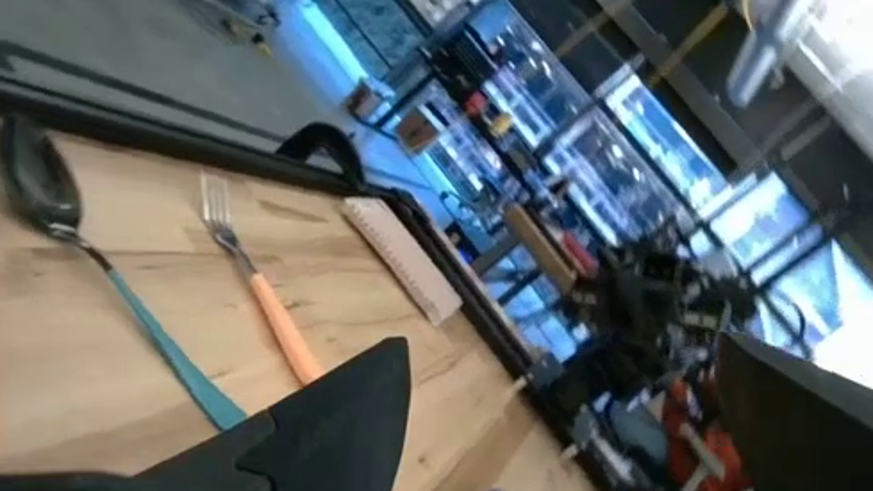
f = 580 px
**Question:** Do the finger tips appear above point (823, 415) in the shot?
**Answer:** Yes.

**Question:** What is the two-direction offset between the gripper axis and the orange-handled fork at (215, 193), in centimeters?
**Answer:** Left: 25.1cm and down: 5.4cm.

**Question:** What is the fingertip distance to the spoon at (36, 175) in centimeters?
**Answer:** Around 32.2cm.

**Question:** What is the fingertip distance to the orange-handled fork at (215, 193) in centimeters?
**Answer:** Around 44.5cm.

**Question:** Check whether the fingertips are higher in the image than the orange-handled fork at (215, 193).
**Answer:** No.

